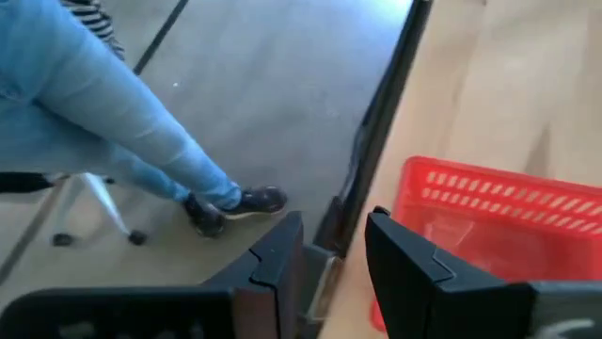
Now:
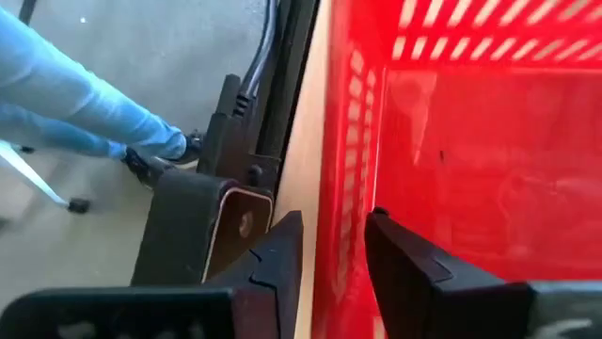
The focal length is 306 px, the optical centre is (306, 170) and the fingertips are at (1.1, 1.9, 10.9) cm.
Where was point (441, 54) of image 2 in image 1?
[457, 202]
